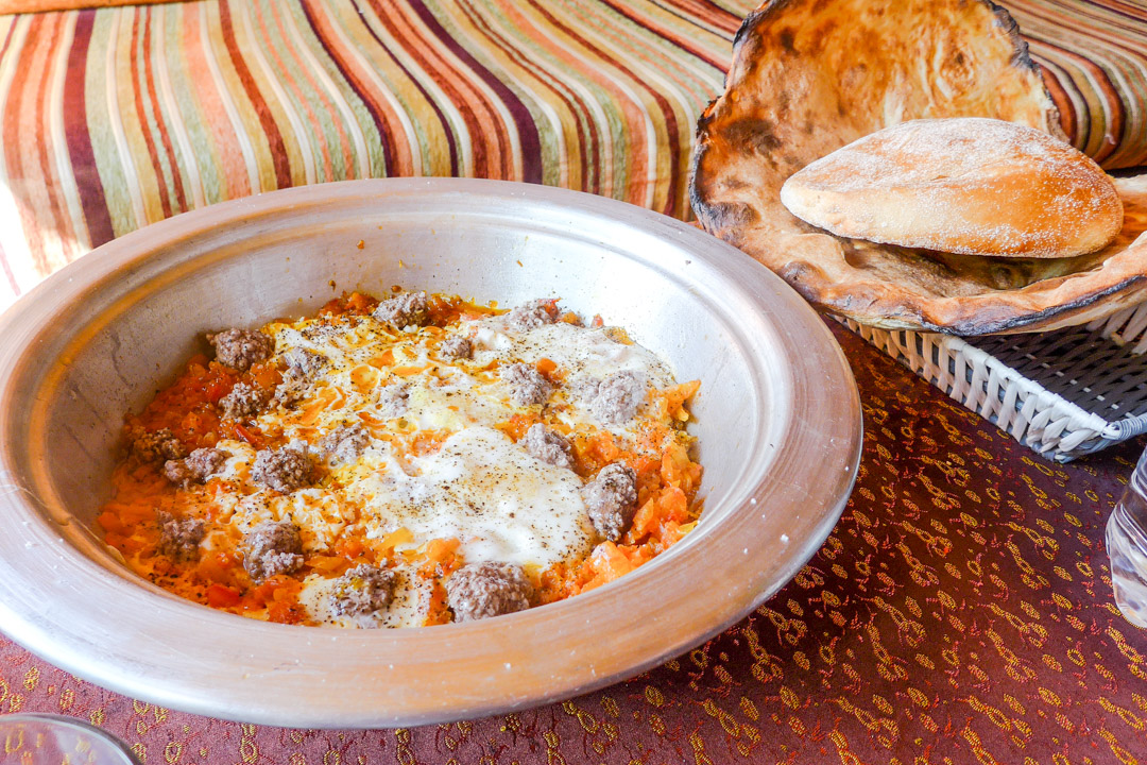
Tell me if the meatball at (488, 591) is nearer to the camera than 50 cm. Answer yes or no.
yes
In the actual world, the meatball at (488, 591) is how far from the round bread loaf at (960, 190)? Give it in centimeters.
26.8 cm
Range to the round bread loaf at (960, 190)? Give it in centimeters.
42.1 cm
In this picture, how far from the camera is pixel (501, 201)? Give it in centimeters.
47.9 cm
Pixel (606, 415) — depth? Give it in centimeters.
43.7 cm
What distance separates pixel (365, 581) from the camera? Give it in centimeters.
35.5 cm
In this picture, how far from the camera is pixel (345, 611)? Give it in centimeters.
35.0 cm
